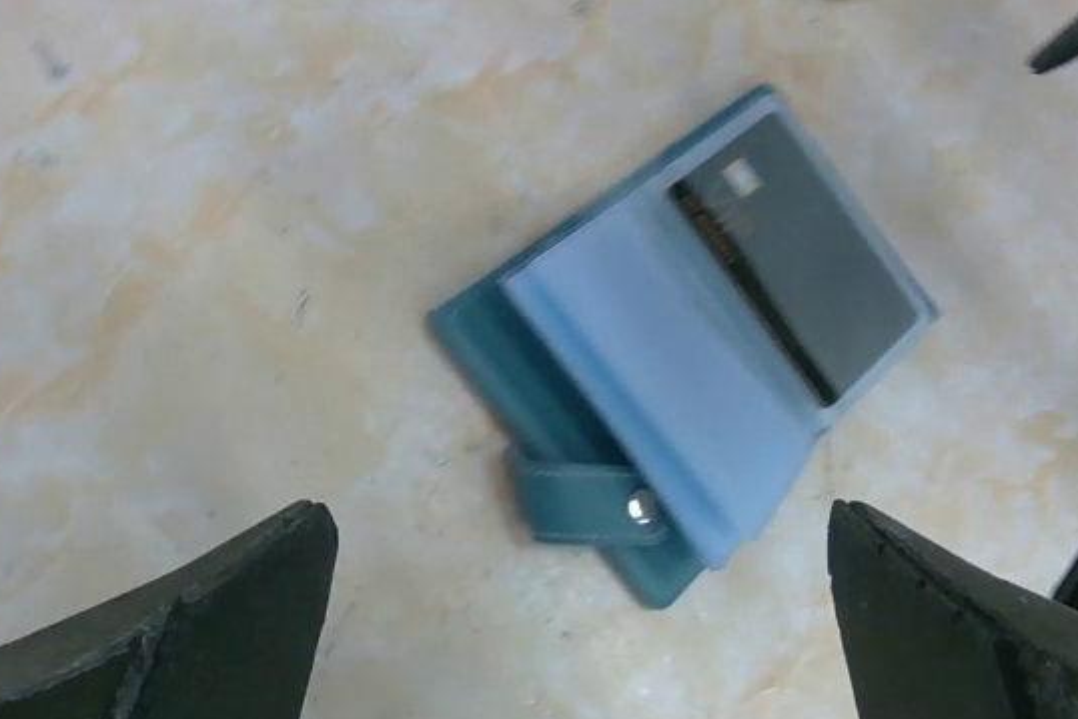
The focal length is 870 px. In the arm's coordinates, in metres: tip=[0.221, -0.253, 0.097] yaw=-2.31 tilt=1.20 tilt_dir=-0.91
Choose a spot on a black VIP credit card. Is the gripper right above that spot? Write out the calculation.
Black VIP credit card: pixel (766, 213)
Spot straight below the gripper: (452, 575)
Offset right in the image ≈ 0.093 m
Offset up in the image ≈ 0.116 m
Image right, in the arm's axes = (cos(yaw), sin(yaw)) = (cos(-2.31), sin(-2.31)) = (-0.674, -0.739)
Image up, in the arm's axes = (-sin(yaw), cos(yaw)) = (0.739, -0.674)
Move = offset right * image right + offset up * image up = 0.093 * (-0.674, -0.739) + 0.116 * (0.739, -0.674) = (0.023, -0.147) m
Target = tip + move = (0.221, -0.253) + (0.023, -0.147) = (0.244, -0.400) m
Length of the move = sqrt(0.023^2 + (-0.147)^2) = 0.149 m
Lined up (within 0.02 m)? 0.149 >= 0.02, so no
